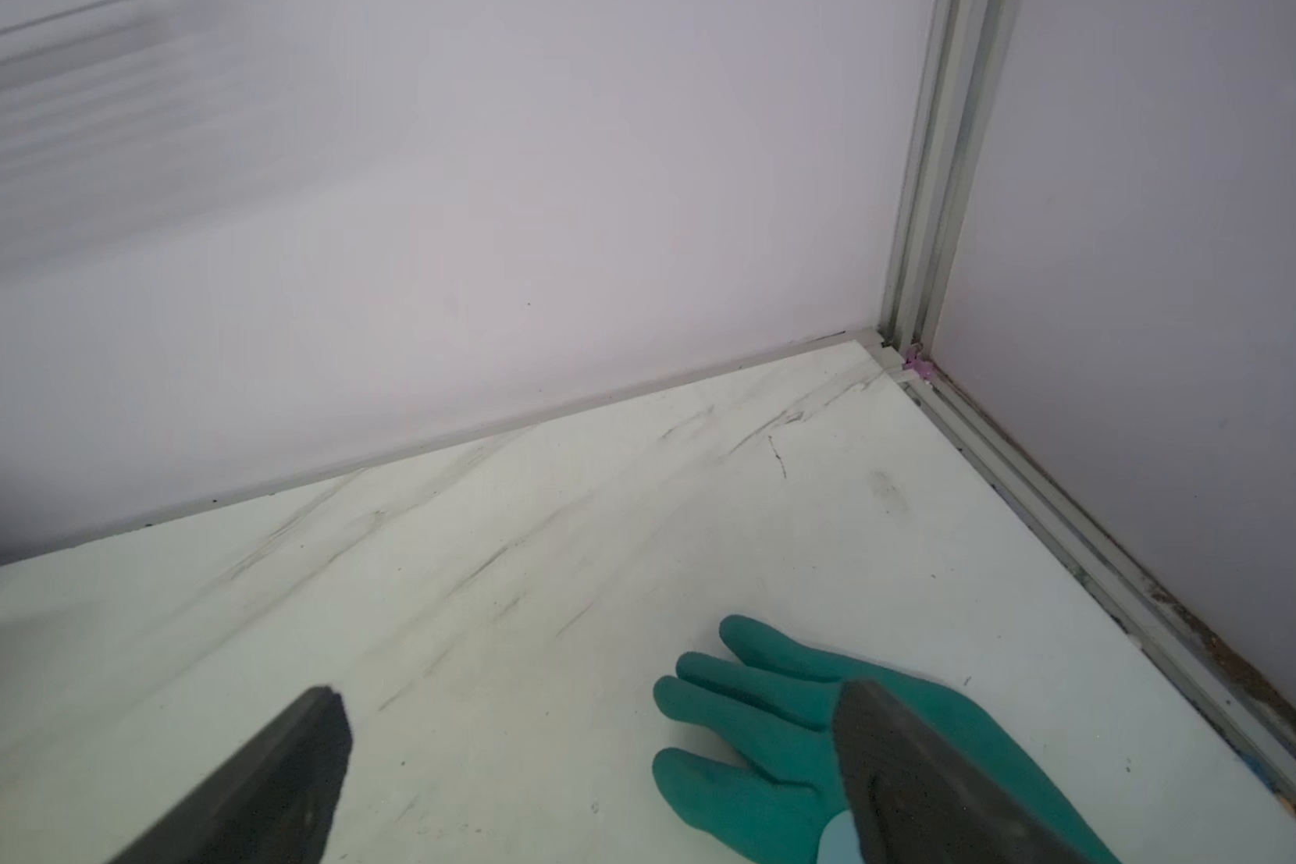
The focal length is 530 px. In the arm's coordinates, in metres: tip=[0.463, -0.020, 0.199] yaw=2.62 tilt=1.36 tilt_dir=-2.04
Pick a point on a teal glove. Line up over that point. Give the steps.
Teal glove: pixel (751, 725)
Going straight down, the gripper lands: below the picture
Gap right in the picture ≈ 0.041 m
Gap up in the picture ≈ 0.056 m
Picture right, in the arm's axes = (cos(yaw), sin(yaw)) = (cos(2.62), sin(2.62)) = (-0.867, 0.498)
Picture up, in the arm's axes = (-sin(yaw), cos(yaw)) = (-0.498, -0.867)
Move = gap right × picture right + gap up × picture up = 0.041 × (-0.867, 0.498) + 0.056 × (-0.498, -0.867) = (-0.063, -0.028) m
Target = tip + move = (0.463, -0.020) + (-0.063, -0.028) = (0.400, -0.048) m
Distance to move = √((-0.063)² + (-0.028)²) = 0.069 m
Lined up already (within 0.02 m)? 0.069 ≥ 0.02, so no
